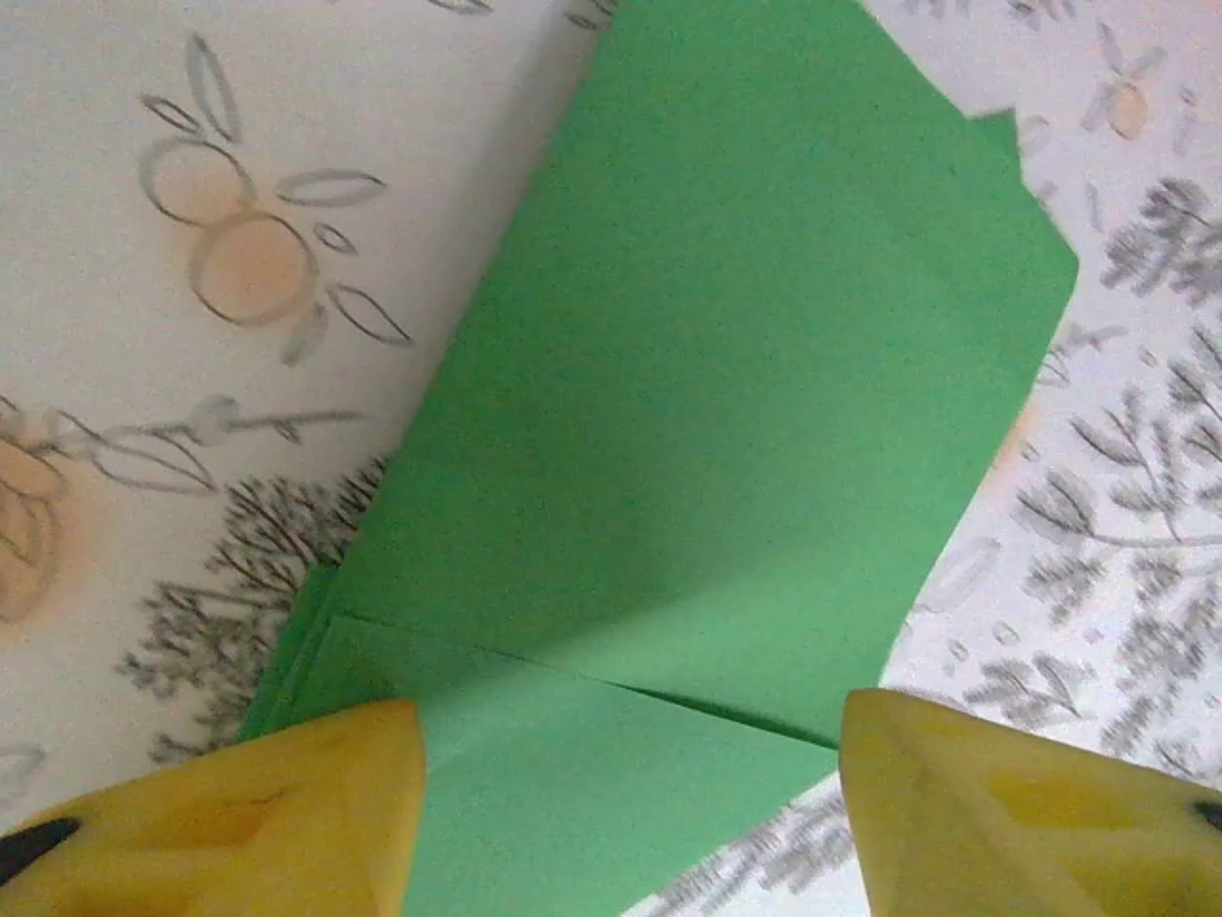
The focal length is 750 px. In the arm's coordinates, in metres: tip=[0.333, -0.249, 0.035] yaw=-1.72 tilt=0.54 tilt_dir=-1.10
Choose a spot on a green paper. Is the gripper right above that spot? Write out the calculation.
Green paper: pixel (579, 791)
Where the gripper would land: (585, 685)
Error right in the picture ≈ -0.001 m
Error up in the picture ≈ -0.017 m
Picture right, in the arm's axes = (cos(yaw), sin(yaw)) = (cos(-1.72), sin(-1.72)) = (-0.149, -0.989)
Picture up, in the arm's axes = (-sin(yaw), cos(yaw)) = (0.989, -0.149)
Move = error right × picture right + error up × picture up = -0.001 × (-0.149, -0.989) + (-0.017) × (0.989, -0.149) = (-0.017, 0.004) m
Goal = tip + move = (0.333, -0.249) + (-0.017, 0.004) = (0.316, -0.245) m
Distance to move = √((-0.017)² + 0.004²) = 0.017 m
Lined up (within 0.02 m)? 0.017 < 0.02, so yes
